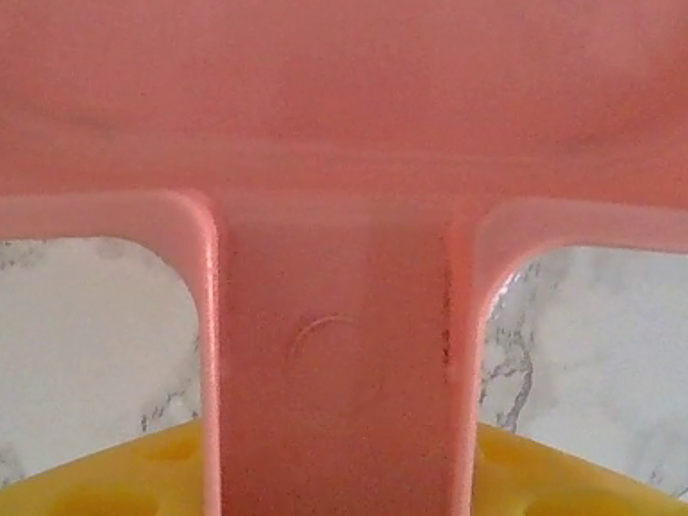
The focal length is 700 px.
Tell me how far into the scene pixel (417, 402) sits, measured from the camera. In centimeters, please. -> 6.7 centimeters.
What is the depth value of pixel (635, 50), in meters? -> 0.093 meters.
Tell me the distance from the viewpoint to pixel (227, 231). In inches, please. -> 2.5 inches.
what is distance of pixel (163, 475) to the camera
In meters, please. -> 0.078 meters.
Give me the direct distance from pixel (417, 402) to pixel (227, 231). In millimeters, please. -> 24 millimeters.
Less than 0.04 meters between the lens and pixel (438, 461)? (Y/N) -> N.
